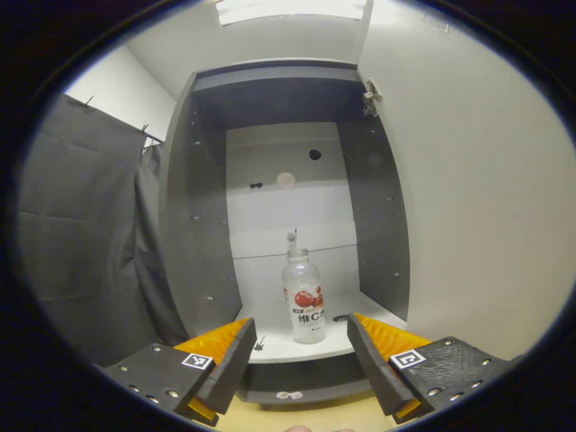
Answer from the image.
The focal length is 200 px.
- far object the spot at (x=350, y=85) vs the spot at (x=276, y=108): the spot at (x=276, y=108)
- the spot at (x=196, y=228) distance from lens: 0.338 m
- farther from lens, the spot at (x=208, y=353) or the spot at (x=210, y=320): the spot at (x=210, y=320)
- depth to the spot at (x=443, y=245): 0.195 m
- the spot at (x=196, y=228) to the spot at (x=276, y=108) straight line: 0.415 m
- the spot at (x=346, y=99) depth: 0.407 m
